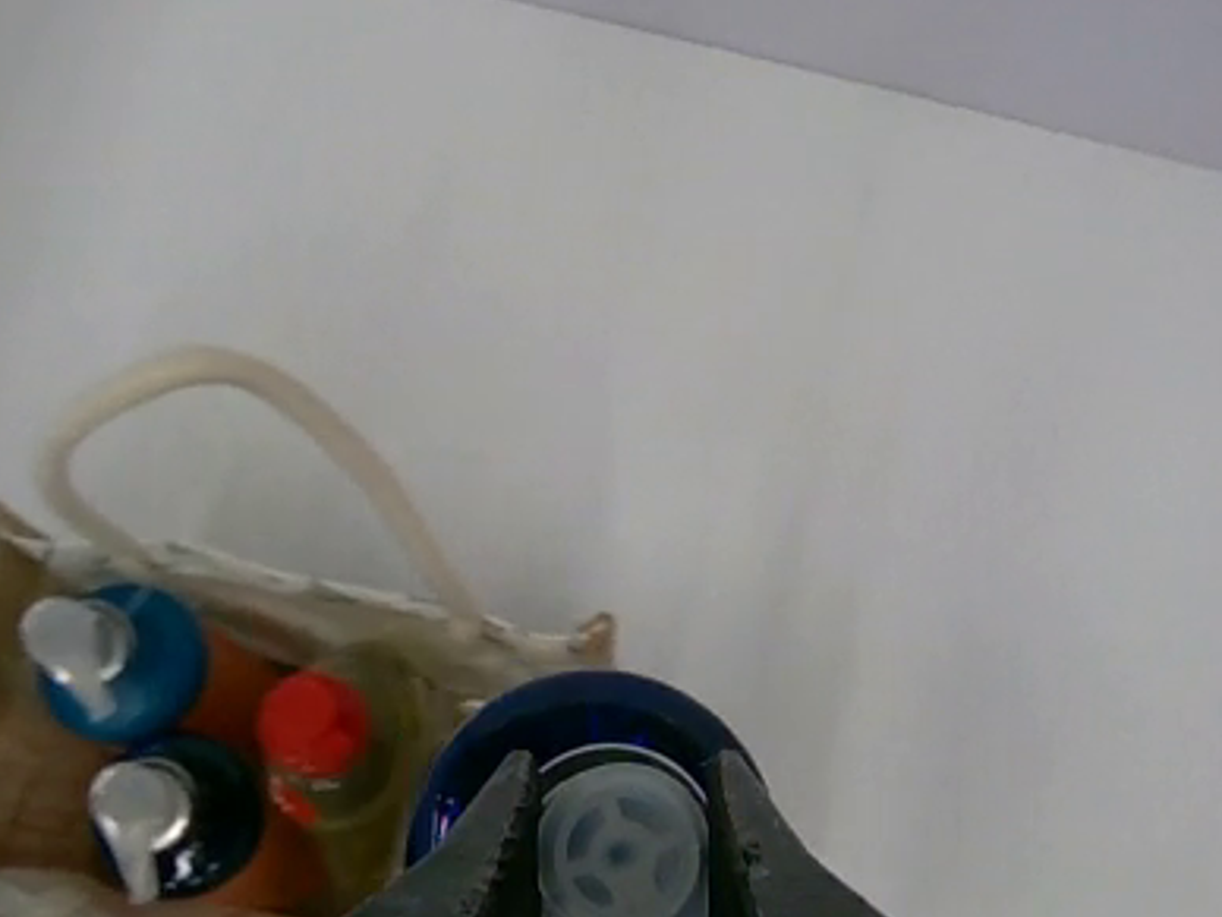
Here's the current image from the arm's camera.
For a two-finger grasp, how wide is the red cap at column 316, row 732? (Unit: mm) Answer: The red cap at column 316, row 732 is roughly 30 millimetres across.
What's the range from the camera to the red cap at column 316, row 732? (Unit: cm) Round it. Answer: The range from the camera to the red cap at column 316, row 732 is 35 centimetres.
